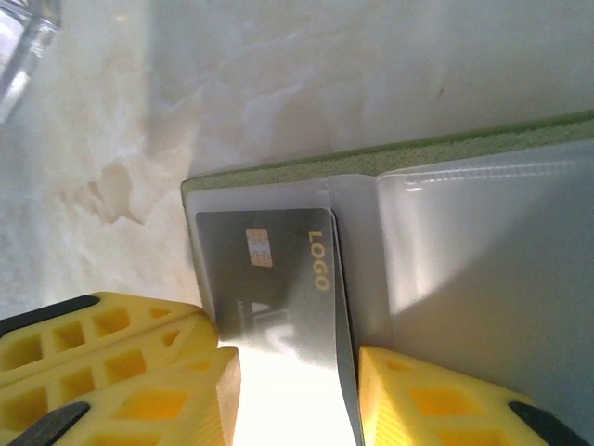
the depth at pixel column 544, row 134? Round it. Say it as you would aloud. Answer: six centimetres
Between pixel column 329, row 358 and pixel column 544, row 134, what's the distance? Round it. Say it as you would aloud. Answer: seven centimetres
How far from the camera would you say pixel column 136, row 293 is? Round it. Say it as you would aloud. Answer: seventeen centimetres
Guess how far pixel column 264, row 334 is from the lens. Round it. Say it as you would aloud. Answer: eleven centimetres
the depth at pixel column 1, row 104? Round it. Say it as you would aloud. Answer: twenty centimetres
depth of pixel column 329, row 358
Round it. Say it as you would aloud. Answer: ten centimetres
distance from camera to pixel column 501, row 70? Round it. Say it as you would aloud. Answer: seven centimetres
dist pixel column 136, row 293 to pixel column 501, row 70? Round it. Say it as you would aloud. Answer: sixteen centimetres
